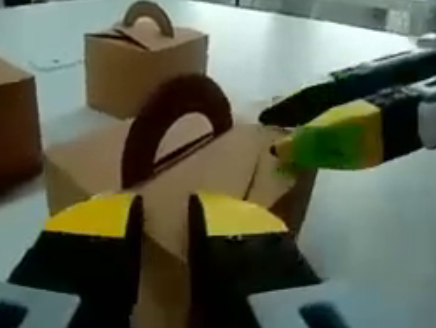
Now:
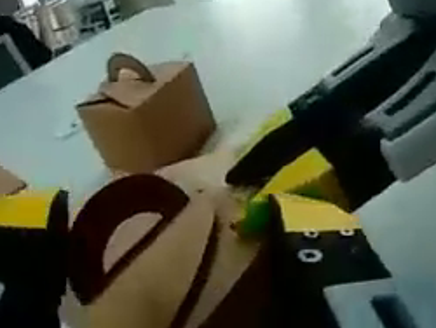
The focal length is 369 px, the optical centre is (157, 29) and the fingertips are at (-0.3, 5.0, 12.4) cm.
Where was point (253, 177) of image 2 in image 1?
[285, 122]
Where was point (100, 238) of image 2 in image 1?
[161, 123]
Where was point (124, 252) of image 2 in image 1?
[172, 150]
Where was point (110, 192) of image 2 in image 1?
[174, 87]
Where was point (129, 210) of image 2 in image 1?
[191, 106]
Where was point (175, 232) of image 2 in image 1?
[221, 146]
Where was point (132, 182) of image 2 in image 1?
[191, 82]
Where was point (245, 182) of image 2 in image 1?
[278, 124]
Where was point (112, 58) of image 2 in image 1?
[136, 4]
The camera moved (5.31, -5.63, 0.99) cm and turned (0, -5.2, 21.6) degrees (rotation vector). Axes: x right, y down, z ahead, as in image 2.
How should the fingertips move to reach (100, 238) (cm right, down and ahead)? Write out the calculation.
In image 1: (161, 123)
Lens distortion: too large to triangulate
Estimated depth ≈ 13.5 cm
Right of the camera ≈ -2.4 cm
Down from the camera ≈ 8.7 cm
From the fingertips = (right, down, depth) - fingertips = (-2.4, 8.7, 13.5) - (-0.3, 5.0, 12.4) = (-2.1, 3.7, 1.1) cm
Between the fingers? no
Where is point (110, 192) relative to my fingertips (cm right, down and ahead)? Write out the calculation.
In image 1: (174, 87)
Lens distortion: too large to triangulate
Estimated depth ≈ 14.7 cm
Right of the camera ≈ -2.0 cm
Down from the camera ≈ 7.0 cm
From the fingertips = (right, down, depth) - fingertips = (-2.0, 7.0, 14.7) - (-0.3, 5.0, 12.4) = (-1.7, 2.0, 2.3) cm
Between the fingers? no
